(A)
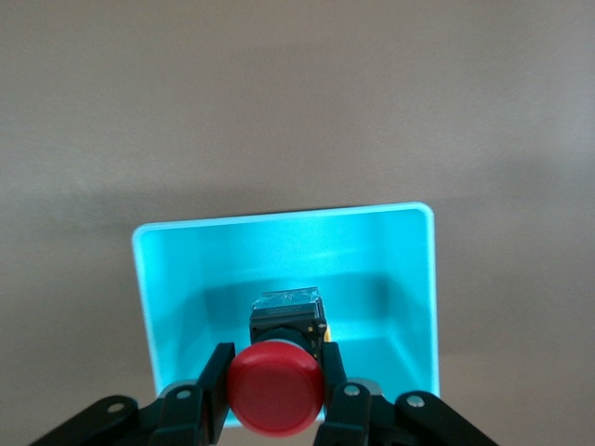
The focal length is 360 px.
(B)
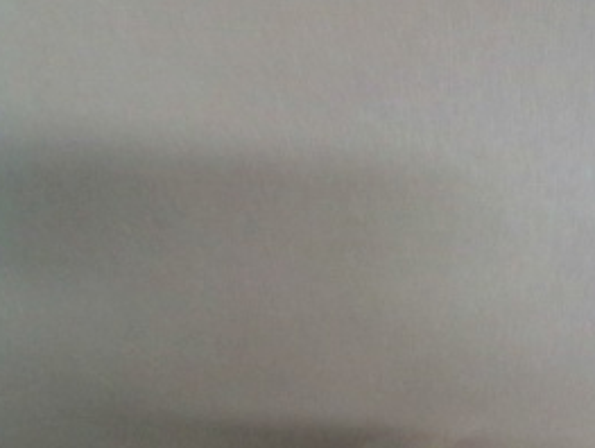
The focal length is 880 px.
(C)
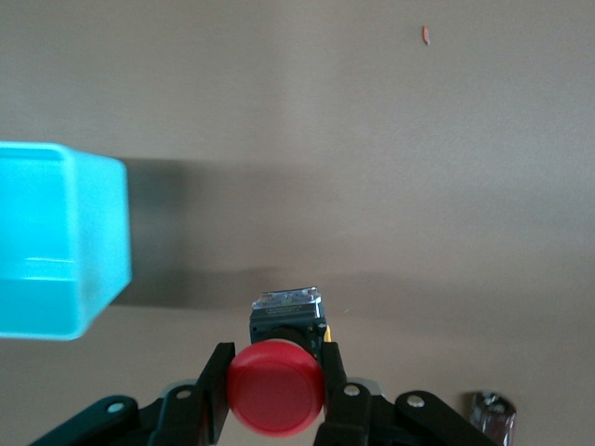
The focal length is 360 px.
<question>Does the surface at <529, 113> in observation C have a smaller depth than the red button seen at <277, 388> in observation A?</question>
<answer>No</answer>
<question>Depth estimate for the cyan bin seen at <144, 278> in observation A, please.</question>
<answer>0.178 metres</answer>
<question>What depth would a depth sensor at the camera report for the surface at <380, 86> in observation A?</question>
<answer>0.231 metres</answer>
